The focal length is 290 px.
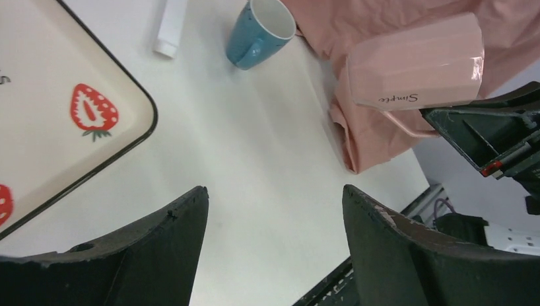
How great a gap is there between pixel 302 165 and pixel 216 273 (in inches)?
9.01

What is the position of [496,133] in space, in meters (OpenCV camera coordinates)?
(0.228, -0.020, 0.277)

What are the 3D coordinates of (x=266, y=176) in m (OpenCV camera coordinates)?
(-0.005, 0.036, 0.437)

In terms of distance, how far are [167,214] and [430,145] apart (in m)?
0.851

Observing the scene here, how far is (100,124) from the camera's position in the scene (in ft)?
1.057

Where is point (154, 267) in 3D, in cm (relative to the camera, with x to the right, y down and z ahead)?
(-3.4, 3.4, 8.4)

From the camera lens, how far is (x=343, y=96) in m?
0.554

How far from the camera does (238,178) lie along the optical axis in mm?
407

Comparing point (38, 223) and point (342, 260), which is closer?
point (38, 223)

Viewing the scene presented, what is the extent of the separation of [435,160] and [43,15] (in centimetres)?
88.4

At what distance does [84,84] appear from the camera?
32.7 centimetres

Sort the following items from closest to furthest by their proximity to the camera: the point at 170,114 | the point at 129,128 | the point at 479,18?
the point at 129,128
the point at 170,114
the point at 479,18

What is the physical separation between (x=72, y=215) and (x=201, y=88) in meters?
0.231

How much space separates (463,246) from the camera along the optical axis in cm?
7.2

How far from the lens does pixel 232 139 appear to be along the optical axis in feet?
1.393

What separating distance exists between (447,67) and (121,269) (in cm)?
27.6

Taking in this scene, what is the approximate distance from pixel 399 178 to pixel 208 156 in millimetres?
480

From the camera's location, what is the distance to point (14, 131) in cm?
27.7

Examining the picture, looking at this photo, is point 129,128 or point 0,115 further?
point 129,128

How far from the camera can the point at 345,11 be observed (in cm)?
54.9

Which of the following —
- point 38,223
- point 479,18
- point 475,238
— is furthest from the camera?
point 475,238

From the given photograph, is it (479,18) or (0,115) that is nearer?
(0,115)

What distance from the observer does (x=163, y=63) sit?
0.401m
